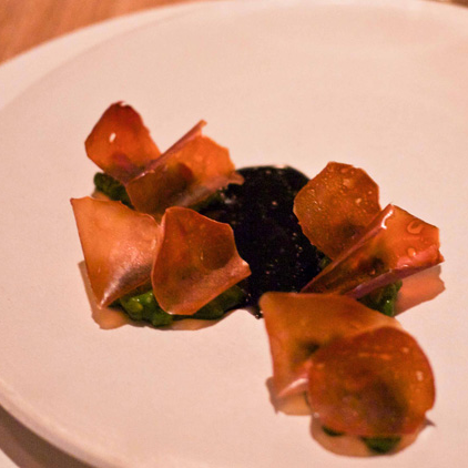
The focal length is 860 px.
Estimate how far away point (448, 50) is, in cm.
32.7
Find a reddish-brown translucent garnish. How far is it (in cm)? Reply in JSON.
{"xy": [380, 255], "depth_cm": 23.1}
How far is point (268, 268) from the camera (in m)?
0.246
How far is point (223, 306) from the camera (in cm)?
23.3
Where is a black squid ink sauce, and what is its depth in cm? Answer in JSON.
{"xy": [267, 230], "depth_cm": 25.9}
